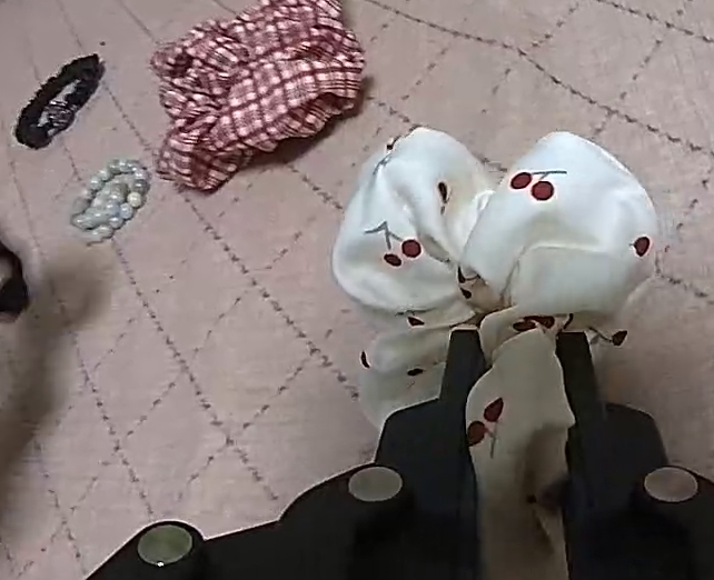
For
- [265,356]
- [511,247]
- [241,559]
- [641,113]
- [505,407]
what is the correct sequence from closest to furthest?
1. [241,559]
2. [505,407]
3. [511,247]
4. [641,113]
5. [265,356]

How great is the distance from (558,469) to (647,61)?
13.0 centimetres

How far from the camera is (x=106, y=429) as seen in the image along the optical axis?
0.681 ft

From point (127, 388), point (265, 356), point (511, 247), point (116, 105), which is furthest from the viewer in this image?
point (116, 105)

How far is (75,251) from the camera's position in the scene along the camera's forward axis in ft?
0.864

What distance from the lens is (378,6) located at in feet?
0.803

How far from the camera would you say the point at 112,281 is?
24.2 centimetres

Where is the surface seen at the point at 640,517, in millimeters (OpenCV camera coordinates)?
(32, 29, 74)

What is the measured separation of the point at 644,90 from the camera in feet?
0.549

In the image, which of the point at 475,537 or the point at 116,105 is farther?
the point at 116,105

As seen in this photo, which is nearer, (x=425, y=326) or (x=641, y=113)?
(x=425, y=326)

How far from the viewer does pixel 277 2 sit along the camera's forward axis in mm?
221

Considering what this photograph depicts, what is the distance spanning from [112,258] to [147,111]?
7.7 centimetres

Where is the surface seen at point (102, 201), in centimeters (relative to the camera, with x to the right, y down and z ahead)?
(-10.7, -3.3, 27.1)

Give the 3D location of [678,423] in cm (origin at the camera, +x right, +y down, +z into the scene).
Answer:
(6.3, 2.9, 12.6)

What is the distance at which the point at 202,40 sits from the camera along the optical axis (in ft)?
0.747

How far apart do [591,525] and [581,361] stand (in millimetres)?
35

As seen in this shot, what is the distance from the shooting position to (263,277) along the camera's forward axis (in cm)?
20.6

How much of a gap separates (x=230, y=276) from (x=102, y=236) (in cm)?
7.8

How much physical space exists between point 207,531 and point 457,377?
0.323ft

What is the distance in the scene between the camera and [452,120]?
0.197 meters

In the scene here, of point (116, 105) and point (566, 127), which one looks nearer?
point (566, 127)

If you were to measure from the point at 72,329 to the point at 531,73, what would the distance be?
18.4cm
